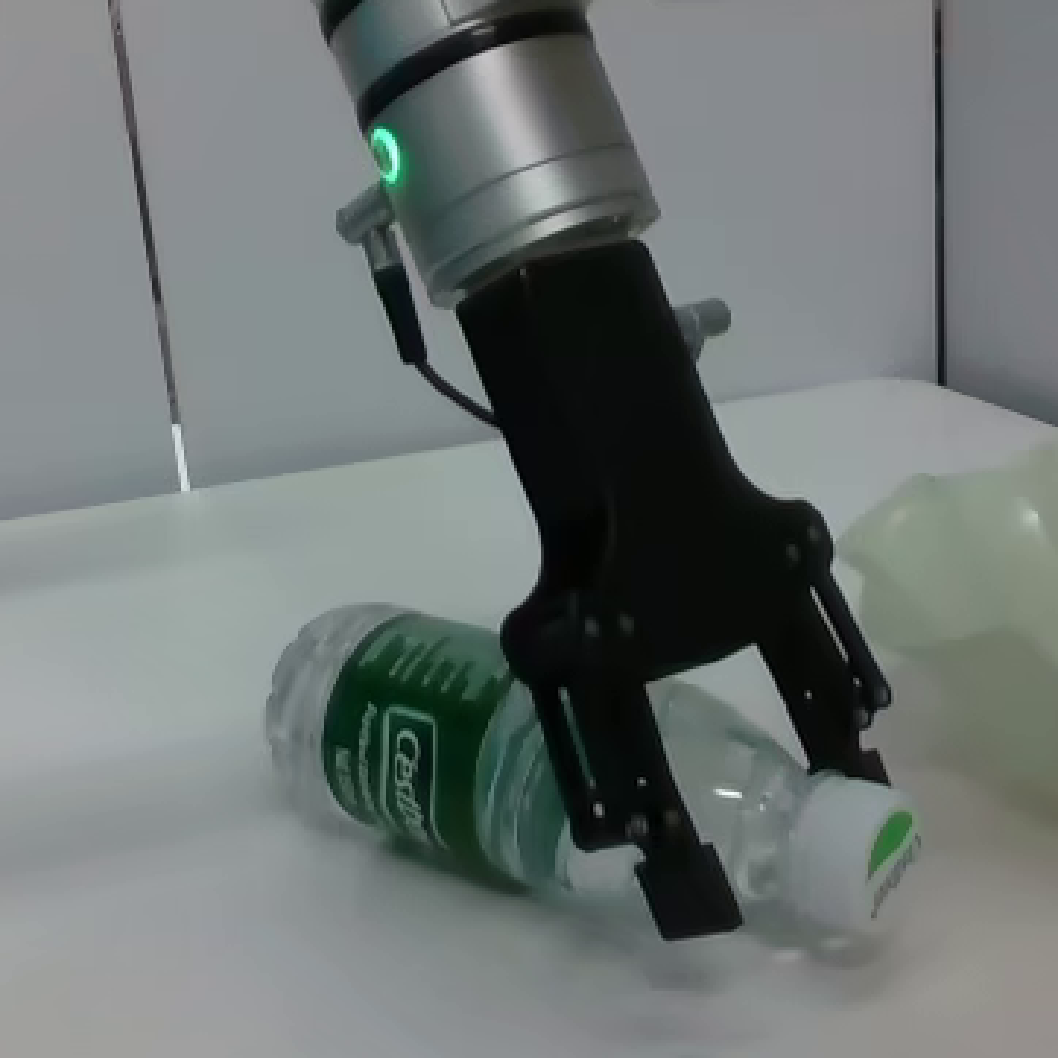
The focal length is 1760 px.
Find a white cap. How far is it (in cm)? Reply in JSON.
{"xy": [857, 846], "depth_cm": 38.7}
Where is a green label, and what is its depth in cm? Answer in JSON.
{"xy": [422, 688], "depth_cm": 45.4}
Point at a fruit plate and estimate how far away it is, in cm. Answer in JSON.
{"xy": [1033, 583], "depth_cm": 55.8}
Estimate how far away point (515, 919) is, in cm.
44.2
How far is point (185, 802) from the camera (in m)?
0.524
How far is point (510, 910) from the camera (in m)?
0.447
